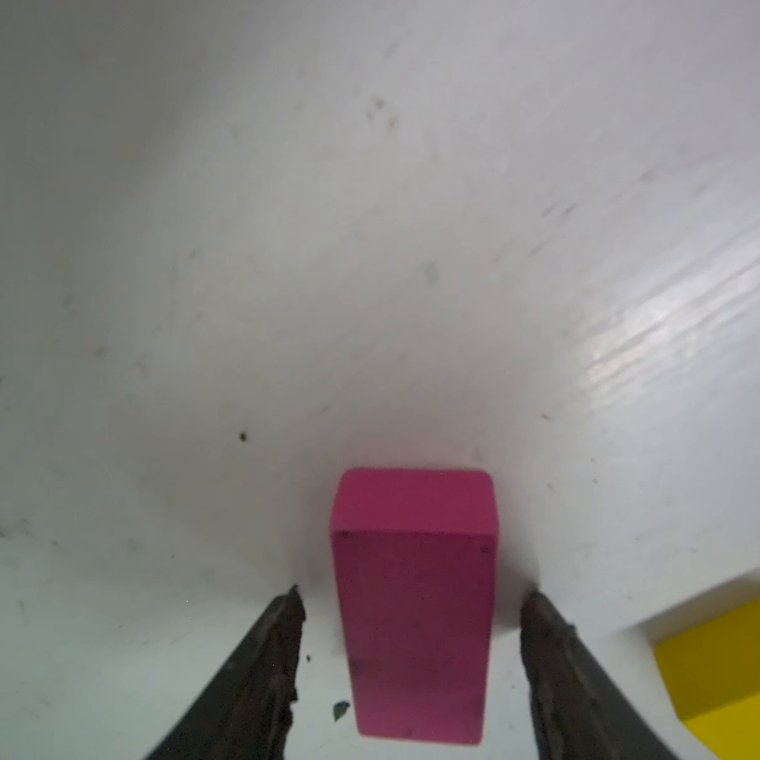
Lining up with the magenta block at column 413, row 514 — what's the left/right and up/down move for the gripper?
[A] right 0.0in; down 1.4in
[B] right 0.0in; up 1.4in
B
